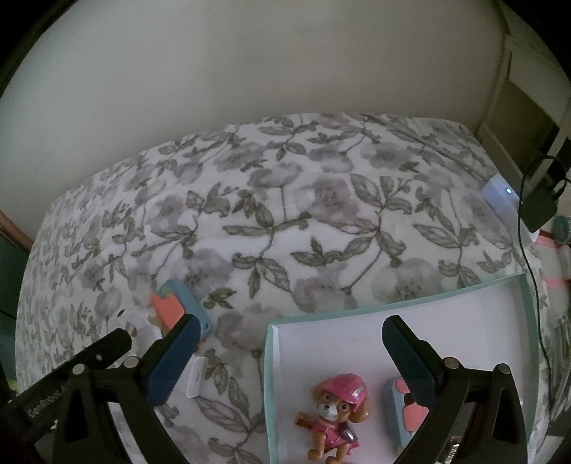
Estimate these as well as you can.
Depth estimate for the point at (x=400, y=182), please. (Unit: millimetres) About 243 mm.
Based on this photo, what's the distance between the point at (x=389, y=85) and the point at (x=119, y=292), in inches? About 22.4 in.
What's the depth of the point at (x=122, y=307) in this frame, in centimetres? About 21.7 cm.
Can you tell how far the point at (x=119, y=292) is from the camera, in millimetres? About 227 mm.
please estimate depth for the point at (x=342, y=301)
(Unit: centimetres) About 19.5 cm.
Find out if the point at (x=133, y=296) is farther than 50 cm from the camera No.
